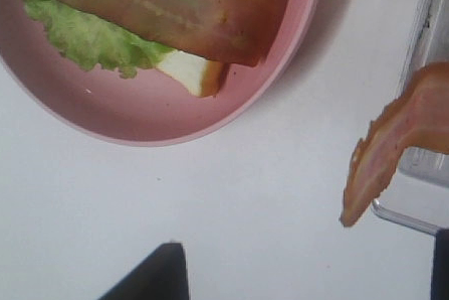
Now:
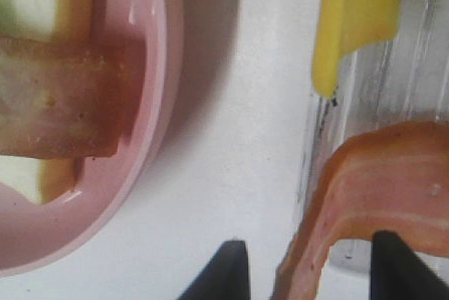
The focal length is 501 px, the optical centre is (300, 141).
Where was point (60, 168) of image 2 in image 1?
[215, 73]
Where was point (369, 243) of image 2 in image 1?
[432, 154]
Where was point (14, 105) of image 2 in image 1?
[201, 17]
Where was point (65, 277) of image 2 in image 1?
[192, 170]
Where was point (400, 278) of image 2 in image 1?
on the gripper
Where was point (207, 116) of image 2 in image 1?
[322, 48]
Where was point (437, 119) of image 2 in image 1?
out of view
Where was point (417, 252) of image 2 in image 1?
out of view
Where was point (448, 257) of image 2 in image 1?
out of view
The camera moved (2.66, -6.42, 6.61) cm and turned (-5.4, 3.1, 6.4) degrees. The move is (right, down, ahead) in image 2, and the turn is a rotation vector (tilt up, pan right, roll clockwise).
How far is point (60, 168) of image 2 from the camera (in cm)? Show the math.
Match in image 1: (215, 73)
Lens distortion: small
Corrected for the turn = (215, 73) rotated by (5.4, -3.1, -6.4) degrees = (175, 35)
Shift in y = 35 − 168 = -133 px
Pixels from centre = 35 − 141 = -106 px
Depth = (focal length × move down − pixels from centre × move ahead) / shift = (501 × (-6.42) − (-106) × 6.61) / (-133) = (-3216.42 − (-700.66)) / (-133) = -2515.76 / (-133) = 18.9 cm
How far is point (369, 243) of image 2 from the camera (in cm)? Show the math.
Match in image 1: (432, 154)
Lens distortion: small
Corrected for the turn = (432, 154) rotated by (5.4, -3.1, -6.4) degrees = (402, 94)
Shift in y = 94 − 243 = -149 px
Pixels from centre = 94 − 141 = -47 px
Depth = (focal length × move down − pixels from centre × move ahead) / shift = (501 × (-6.42) − (-47) × 6.61) / (-149) = (-3216.42 − (-310.67)) / (-149) = -2905.75 / (-149) = 19.5 cm
